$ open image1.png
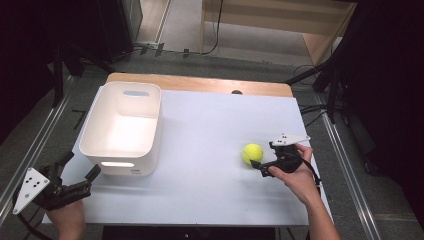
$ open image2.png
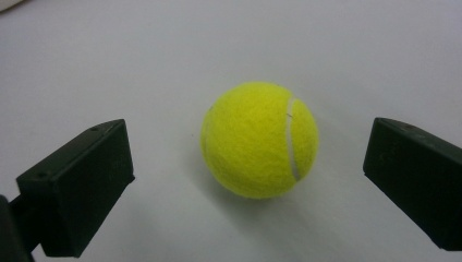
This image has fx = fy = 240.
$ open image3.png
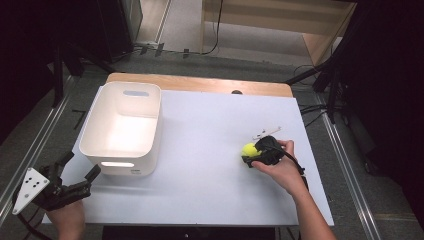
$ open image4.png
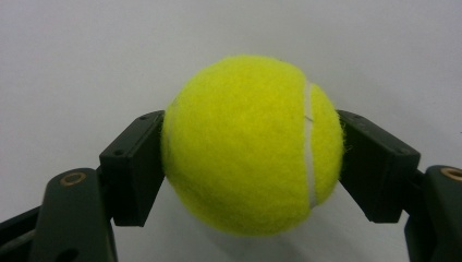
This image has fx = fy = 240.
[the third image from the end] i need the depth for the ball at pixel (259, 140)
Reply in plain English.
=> The ball at pixel (259, 140) lies at roughly 11 cm from the camera.
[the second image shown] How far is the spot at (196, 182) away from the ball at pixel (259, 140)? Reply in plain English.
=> A string stretched from the spot at (196, 182) to the ball at pixel (259, 140) would measure 7 cm.
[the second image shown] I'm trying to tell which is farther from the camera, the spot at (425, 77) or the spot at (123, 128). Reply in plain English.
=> Comparing how far the spot at (425, 77) and the spot at (123, 128) are from the camera, the farther is the spot at (425, 77).
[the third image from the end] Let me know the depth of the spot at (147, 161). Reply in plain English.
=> The camera sees the spot at (147, 161) at a depth of 17 cm.
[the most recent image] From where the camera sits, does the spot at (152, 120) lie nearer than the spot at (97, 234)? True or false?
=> false
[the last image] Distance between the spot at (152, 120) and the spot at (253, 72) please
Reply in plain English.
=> As the crow flies, the spot at (152, 120) to the spot at (253, 72) is 4 cm.
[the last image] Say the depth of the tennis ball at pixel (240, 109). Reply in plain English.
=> From the look of it, the tennis ball at pixel (240, 109) is 7 cm from the camera.
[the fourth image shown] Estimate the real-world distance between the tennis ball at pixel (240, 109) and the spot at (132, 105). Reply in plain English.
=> The actual distance between the tennis ball at pixel (240, 109) and the spot at (132, 105) is close to 9 cm.
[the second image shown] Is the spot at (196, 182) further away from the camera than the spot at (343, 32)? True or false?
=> false
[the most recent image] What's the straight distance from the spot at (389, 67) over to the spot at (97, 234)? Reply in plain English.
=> In the real scene, the spot at (389, 67) and the spot at (97, 234) are separated by 16 cm, point to point.
